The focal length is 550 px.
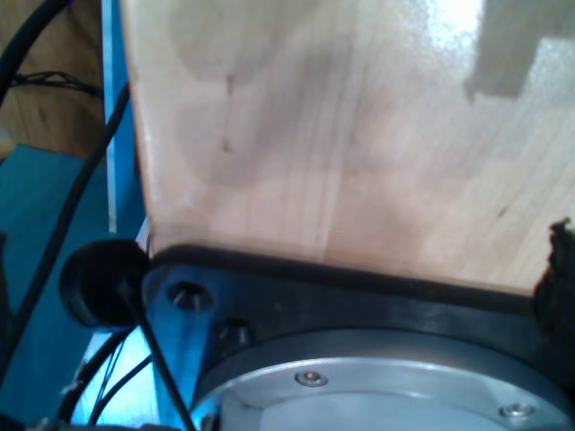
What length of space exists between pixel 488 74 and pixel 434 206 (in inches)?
1.22

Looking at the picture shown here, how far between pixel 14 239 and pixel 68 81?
0.353 meters

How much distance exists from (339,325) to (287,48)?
0.233 feet

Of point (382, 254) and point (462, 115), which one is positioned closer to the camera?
point (462, 115)

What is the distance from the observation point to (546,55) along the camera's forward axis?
9.0cm

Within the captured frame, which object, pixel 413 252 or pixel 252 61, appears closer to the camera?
pixel 252 61

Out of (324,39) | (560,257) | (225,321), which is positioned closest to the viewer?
(324,39)

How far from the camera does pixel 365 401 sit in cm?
13.8

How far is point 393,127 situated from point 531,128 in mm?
25

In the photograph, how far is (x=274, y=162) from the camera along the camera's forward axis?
4.40 inches

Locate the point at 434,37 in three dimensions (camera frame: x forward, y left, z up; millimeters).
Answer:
(90, -24, 30)

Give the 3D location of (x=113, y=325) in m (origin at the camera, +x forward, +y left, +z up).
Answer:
(0.147, 0.046, -0.028)

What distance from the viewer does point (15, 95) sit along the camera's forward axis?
1169mm

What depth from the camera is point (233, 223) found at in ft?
0.411

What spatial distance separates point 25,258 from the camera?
45.09 inches

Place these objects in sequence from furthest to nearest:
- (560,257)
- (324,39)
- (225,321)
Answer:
(225,321)
(560,257)
(324,39)

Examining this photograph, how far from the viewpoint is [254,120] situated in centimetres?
10.5

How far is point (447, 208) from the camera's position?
0.379 ft

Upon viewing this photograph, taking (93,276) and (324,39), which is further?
(93,276)

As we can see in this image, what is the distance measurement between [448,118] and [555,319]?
0.197ft

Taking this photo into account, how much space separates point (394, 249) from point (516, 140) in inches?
1.43

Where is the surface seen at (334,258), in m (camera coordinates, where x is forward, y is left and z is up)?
(0.130, -0.012, -0.009)

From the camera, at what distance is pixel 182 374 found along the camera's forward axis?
164 mm
